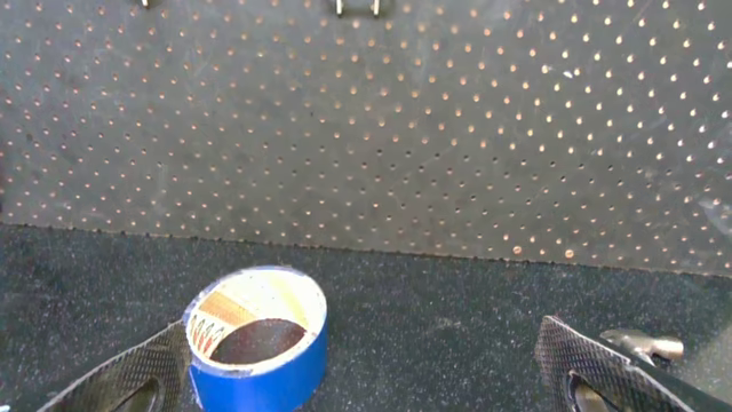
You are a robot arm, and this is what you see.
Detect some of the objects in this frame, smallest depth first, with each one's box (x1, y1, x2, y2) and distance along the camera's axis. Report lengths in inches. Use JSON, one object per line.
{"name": "blue tape roll", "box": [183, 267, 327, 412], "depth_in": 8.4}
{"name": "silver metal fitting", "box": [600, 330, 684, 365], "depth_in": 10.9}

